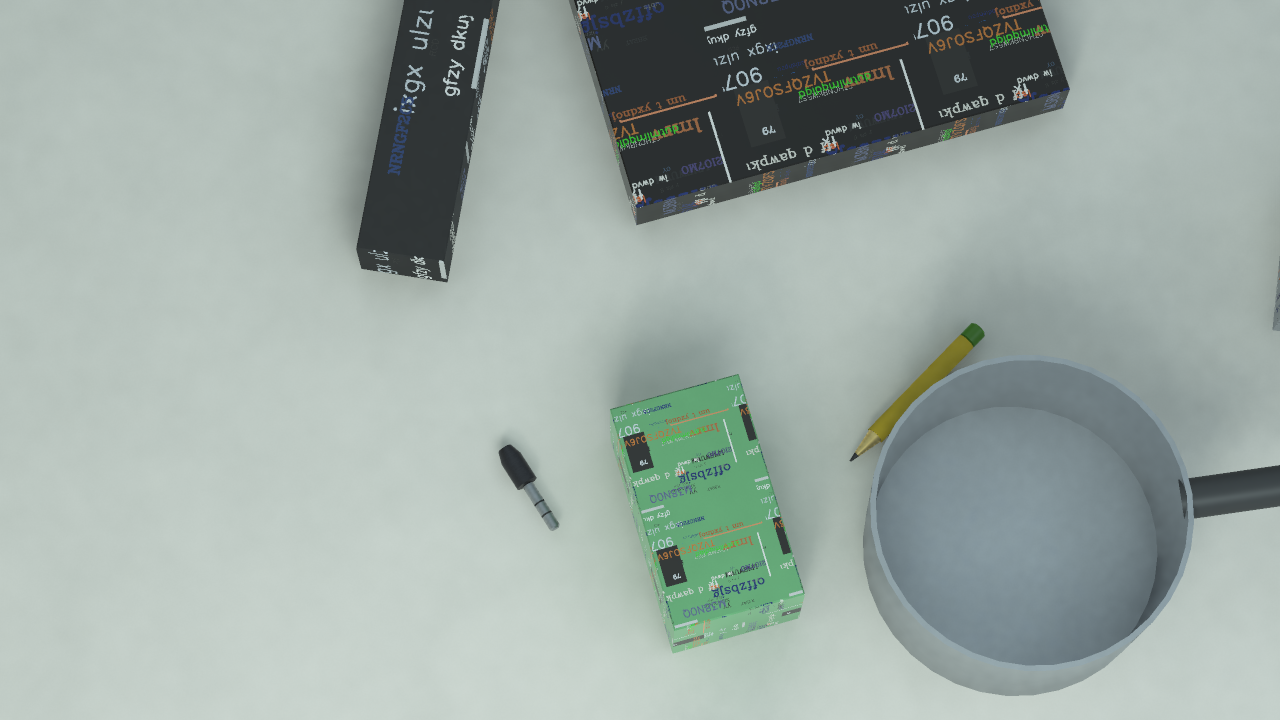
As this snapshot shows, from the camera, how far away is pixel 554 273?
1.926 m

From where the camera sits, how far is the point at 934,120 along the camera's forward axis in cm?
191.4

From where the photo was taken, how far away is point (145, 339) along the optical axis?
1915mm

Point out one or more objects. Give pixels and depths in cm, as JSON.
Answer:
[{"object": "pen", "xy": [921, 386], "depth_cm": 189.9}, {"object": "pot", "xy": [1034, 523], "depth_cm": 188.6}]

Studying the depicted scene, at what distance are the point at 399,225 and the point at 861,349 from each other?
0.267m

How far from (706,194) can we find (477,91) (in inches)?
5.55

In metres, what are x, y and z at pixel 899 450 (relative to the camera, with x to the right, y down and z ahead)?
(0.142, 0.049, 1.872)

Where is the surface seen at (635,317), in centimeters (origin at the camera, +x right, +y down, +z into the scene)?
(-0.3, -2.4, 191.9)

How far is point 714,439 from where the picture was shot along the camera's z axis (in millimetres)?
1829

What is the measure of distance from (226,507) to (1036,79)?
511 millimetres

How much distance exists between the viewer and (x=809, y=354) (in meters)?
1.914

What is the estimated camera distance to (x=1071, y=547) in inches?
74.11

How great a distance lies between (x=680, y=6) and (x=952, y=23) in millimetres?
154

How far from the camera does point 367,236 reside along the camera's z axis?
188.9cm

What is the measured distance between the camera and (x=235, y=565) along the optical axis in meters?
1.882
